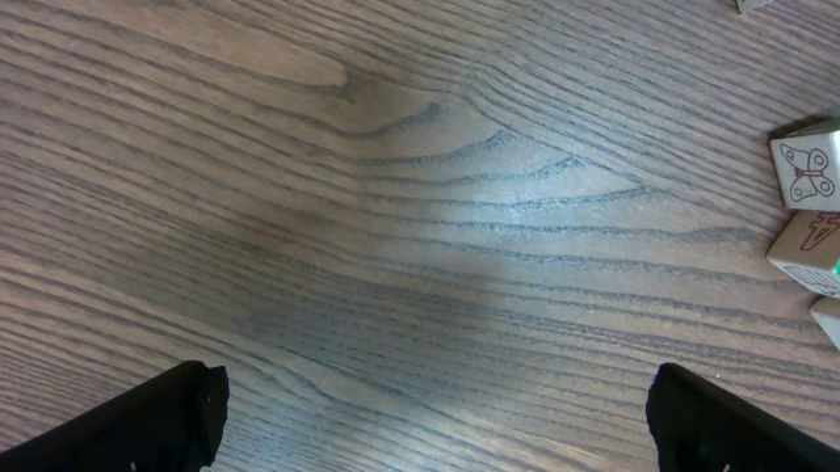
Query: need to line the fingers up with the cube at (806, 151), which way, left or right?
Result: Looks like right.
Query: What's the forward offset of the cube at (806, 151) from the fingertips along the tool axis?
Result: 90 mm ahead.
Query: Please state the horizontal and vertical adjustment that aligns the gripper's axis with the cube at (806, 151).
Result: It's 149 mm right and 31 mm up.
